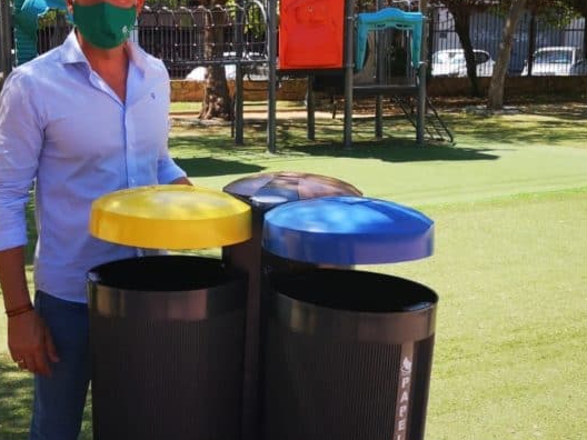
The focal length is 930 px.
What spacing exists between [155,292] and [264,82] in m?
22.8

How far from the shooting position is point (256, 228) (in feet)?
8.13

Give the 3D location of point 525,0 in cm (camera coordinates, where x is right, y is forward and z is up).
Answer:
(499, 2046, 475)

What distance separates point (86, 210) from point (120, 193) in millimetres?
239

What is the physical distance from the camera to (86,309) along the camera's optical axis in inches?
101

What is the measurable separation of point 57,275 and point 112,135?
0.41m

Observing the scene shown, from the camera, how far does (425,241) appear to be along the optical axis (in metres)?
2.21

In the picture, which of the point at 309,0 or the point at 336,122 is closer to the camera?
the point at 309,0

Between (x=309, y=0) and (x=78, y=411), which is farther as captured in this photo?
(x=309, y=0)

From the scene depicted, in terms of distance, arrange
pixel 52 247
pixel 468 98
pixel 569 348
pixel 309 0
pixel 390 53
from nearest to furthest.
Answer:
pixel 52 247 → pixel 569 348 → pixel 309 0 → pixel 390 53 → pixel 468 98

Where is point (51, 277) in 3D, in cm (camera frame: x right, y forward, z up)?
(-66, 253, -16)

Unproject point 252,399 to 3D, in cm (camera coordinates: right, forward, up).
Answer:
(-11, 248, -47)

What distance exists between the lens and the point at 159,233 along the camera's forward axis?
2.15 metres

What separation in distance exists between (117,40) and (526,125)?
53.6 feet

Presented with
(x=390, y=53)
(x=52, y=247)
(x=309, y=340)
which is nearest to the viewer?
(x=309, y=340)

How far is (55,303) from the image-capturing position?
8.35 ft

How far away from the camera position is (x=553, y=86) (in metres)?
26.2

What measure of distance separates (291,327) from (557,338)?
3.57 m

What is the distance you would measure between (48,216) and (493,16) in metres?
26.0

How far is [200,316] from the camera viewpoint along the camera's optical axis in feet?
7.19

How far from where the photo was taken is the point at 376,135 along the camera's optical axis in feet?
52.3

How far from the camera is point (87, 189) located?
2518mm
